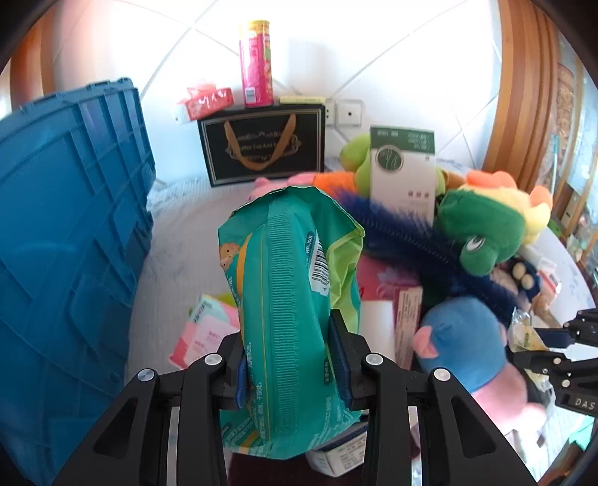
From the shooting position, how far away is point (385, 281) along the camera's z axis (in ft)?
0.793

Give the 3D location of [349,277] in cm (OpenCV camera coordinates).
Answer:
(3.1, 1.2, 12.7)

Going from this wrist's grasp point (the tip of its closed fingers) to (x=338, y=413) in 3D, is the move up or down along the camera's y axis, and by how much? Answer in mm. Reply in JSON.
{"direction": "down", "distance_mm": 38}

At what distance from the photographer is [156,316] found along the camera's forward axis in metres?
0.277

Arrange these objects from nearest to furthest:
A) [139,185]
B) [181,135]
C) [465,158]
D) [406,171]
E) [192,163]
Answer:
[406,171], [139,185], [181,135], [192,163], [465,158]

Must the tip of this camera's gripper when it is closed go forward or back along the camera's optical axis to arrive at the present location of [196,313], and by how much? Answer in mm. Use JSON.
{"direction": "forward", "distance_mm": 47}

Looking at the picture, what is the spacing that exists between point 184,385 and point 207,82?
0.552 m

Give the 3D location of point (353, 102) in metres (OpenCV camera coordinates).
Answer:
(0.163, -0.429, 0.531)

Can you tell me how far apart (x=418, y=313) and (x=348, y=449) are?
0.455 ft

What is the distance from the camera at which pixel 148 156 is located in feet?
0.989

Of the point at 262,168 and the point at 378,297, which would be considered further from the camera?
the point at 262,168

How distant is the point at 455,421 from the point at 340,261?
0.095m

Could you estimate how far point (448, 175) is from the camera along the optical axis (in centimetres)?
31.8

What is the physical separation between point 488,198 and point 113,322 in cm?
39.4

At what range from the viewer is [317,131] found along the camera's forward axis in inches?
18.04

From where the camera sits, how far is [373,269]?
0.255 m

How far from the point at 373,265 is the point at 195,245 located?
0.963 ft

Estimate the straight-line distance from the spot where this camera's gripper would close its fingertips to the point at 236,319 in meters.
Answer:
0.068

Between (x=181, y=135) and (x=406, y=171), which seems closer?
(x=406, y=171)

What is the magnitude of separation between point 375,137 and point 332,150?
0.453 m

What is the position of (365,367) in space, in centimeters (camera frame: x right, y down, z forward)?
(2.6, 4.1, 7.4)

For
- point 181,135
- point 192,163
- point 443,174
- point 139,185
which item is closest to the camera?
point 139,185

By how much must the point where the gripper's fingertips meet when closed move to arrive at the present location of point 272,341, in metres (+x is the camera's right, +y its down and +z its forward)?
(-0.009, -0.001, -0.045)

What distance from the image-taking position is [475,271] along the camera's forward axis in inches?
6.65

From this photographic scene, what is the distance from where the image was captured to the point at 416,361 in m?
0.191

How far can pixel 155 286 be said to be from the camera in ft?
1.031

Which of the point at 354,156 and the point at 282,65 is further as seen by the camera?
the point at 282,65
